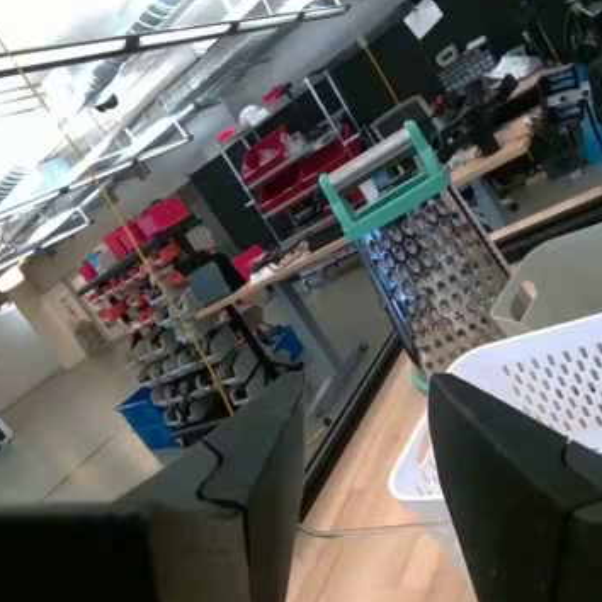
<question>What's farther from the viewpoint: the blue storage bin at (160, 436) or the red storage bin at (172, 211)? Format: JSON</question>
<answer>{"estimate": "blue storage bin"}</answer>
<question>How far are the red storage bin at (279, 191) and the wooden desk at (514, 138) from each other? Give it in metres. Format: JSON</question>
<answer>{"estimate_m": 3.014}</answer>
